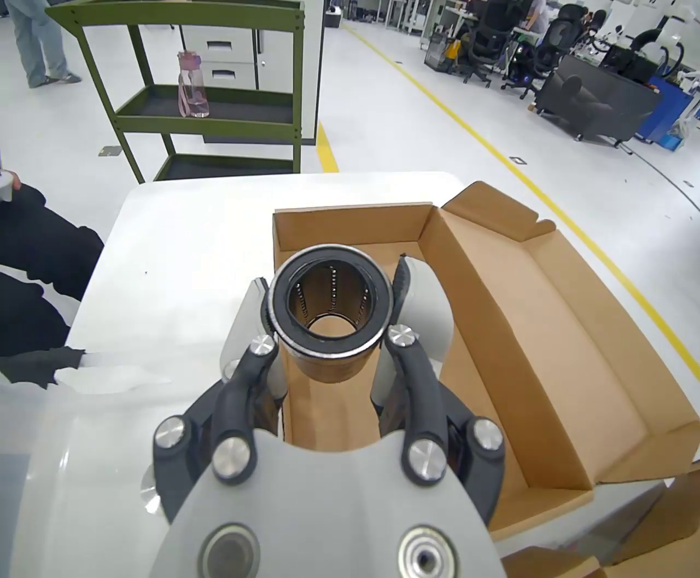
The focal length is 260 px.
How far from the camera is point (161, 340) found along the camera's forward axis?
0.911 feet

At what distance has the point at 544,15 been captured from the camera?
2.704 metres

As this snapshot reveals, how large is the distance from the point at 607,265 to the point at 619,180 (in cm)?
138.3

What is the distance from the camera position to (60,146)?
4.833 ft

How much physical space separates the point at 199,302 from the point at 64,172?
1.808m

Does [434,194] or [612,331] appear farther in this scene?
[434,194]

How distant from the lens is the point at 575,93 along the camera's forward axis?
7.523 feet

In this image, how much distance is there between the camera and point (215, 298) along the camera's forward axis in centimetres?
31.3

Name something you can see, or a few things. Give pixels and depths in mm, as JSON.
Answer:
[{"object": "metal sleeve bearing", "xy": [333, 342], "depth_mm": 100}]

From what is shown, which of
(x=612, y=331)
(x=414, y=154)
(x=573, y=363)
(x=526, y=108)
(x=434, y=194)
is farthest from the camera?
(x=526, y=108)

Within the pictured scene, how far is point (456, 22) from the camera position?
3.058 meters

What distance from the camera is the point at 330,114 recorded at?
2.074 m

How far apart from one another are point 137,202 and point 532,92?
185.02 inches

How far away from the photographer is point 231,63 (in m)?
1.376

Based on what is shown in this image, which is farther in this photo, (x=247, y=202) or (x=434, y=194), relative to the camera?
(x=434, y=194)

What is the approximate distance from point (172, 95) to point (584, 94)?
3.382 m

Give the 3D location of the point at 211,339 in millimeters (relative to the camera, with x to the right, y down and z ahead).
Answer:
(-141, 65, 283)

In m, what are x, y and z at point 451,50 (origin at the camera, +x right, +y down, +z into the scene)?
(1.397, -2.877, 3.095)
